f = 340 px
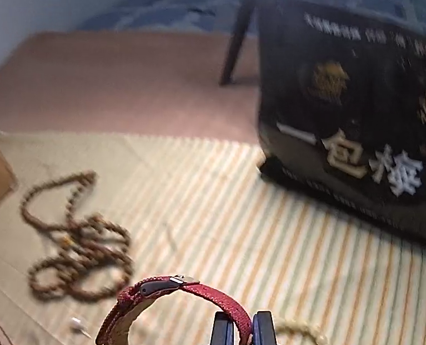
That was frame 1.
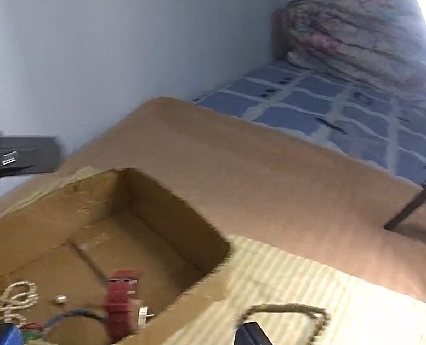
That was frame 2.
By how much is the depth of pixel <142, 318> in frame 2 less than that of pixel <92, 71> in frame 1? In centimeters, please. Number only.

22.7

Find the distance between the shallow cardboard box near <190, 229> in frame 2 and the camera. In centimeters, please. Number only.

30.8

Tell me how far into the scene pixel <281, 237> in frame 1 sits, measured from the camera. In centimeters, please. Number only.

24.7

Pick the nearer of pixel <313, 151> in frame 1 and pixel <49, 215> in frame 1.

pixel <313, 151> in frame 1

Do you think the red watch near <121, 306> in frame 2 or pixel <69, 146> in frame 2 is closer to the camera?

red watch near <121, 306> in frame 2

